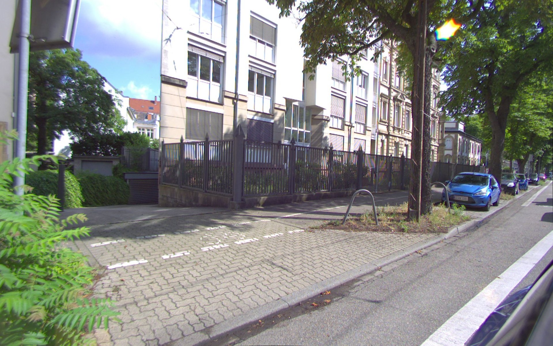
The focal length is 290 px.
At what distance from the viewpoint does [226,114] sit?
1530 cm

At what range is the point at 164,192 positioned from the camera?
12.2 meters

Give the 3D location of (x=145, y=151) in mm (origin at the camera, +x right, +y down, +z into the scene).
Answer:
(-11635, -1565, 26071)

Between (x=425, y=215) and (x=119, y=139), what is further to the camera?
(x=119, y=139)

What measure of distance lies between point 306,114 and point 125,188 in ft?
49.4

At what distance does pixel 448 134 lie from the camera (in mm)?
49634

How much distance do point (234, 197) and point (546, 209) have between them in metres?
13.0

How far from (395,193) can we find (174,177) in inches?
432

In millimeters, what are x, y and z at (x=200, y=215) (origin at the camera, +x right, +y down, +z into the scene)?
(-1882, 1130, 7402)

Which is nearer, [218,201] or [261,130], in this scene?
[218,201]

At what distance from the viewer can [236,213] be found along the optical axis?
786cm

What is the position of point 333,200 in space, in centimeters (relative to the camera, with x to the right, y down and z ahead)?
(238, 115, 1118)

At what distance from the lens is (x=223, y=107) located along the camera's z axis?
15.1 metres

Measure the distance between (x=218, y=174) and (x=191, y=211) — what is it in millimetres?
2372

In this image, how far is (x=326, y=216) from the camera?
26.3ft

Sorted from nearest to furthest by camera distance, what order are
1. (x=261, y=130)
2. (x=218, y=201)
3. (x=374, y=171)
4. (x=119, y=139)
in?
(x=218, y=201), (x=374, y=171), (x=261, y=130), (x=119, y=139)

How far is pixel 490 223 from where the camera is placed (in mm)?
8528

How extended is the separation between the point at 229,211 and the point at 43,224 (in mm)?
4142

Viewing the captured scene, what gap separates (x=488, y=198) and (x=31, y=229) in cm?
1433

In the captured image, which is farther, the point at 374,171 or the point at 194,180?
the point at 374,171

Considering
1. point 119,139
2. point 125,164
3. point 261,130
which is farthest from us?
point 119,139

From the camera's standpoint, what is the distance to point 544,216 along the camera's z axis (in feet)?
32.3

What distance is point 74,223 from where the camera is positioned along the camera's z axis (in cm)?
604
